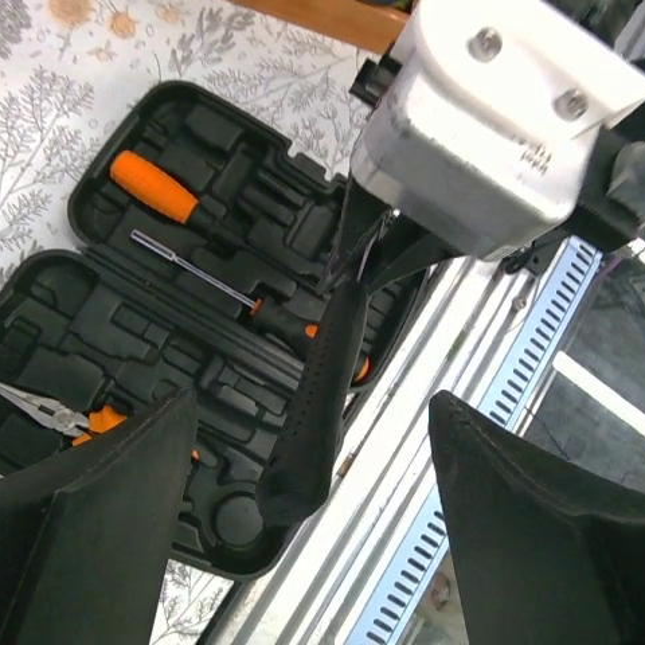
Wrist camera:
If the camera image were accidentally flipped horizontally once, which side of the gripper would the orange screwdriver handle at (136, 175) be on, right or left?
Options: left | right
right
Poking the tool case at (94, 328) so it moves toward the image's vertical centre line: right or left side?
Options: right | left
left
To spot the pliers at (49, 413) near the end of an edge-to-edge sweep of the photo, should the sweep begin at the right or left edge?
Options: left | right
right
